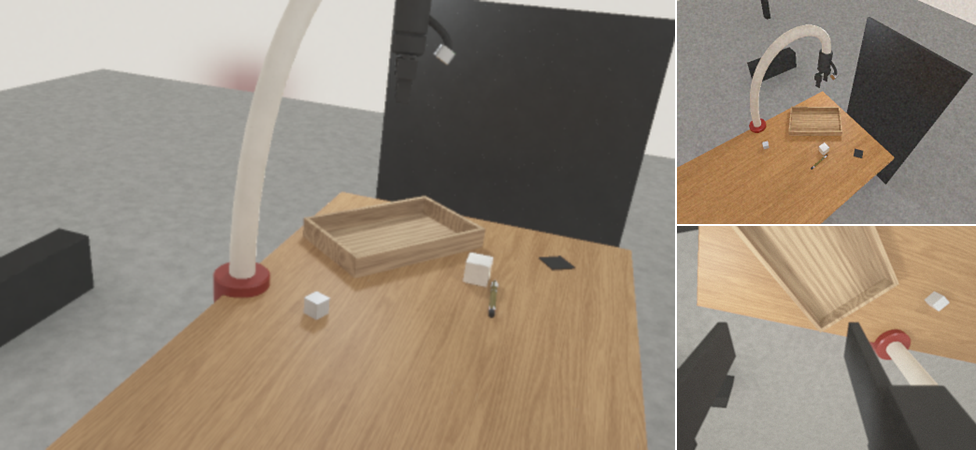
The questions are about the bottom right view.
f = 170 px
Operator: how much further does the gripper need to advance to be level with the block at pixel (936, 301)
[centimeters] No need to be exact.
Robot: 26 cm from the fingertips.
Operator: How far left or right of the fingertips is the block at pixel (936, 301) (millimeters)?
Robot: About 294 mm right.
